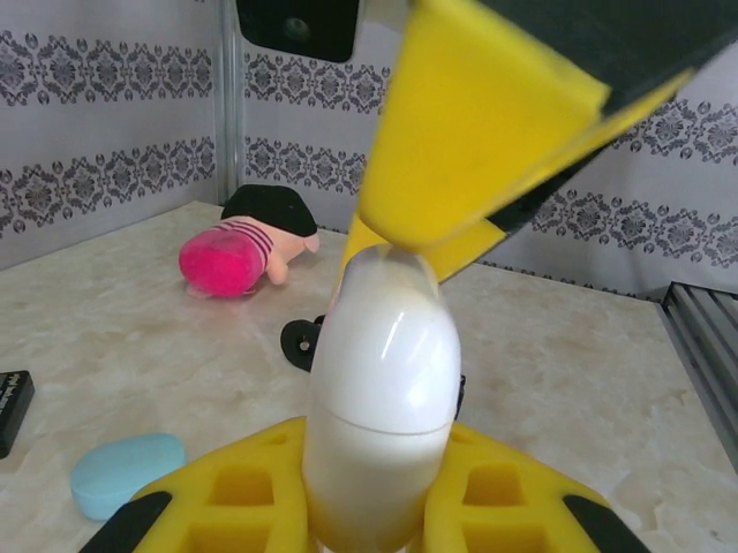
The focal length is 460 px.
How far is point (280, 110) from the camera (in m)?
0.76
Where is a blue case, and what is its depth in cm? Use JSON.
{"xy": [125, 472], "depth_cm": 25.0}
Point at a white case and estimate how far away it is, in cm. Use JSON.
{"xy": [386, 403], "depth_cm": 5.7}
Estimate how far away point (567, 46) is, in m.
0.06
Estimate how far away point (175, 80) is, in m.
0.67
